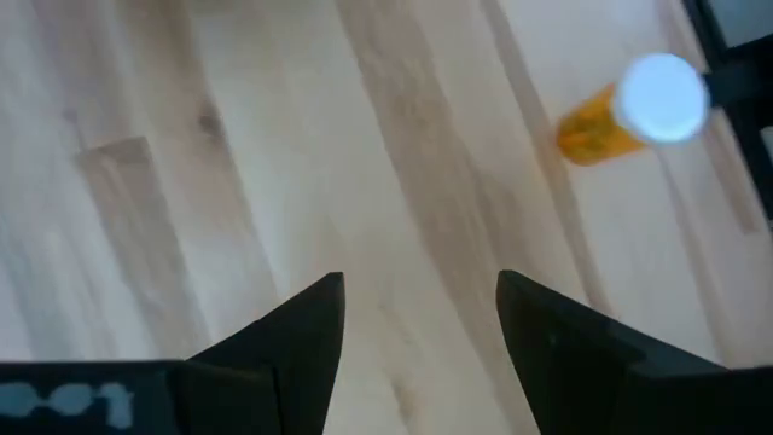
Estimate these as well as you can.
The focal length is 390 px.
Prompt: Which side of the bottle at x=647, y=112 would you tap to send it away from the middle of the picture, left or right?
Response: left

Prompt: If the gripper is at the image centre, which way, left or right, must it move in the image to reach the bottle at x=647, y=112?
Response: right

